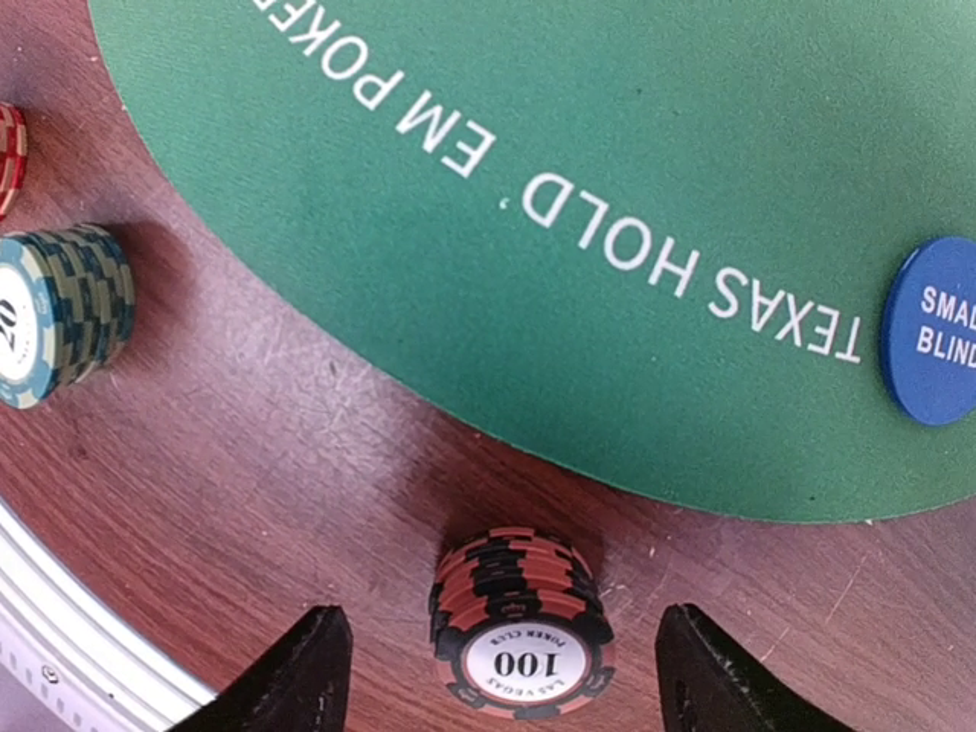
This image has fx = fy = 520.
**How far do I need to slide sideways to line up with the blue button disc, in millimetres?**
104mm right

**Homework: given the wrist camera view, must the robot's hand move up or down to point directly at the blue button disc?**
up

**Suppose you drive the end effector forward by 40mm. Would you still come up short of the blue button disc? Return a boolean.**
false

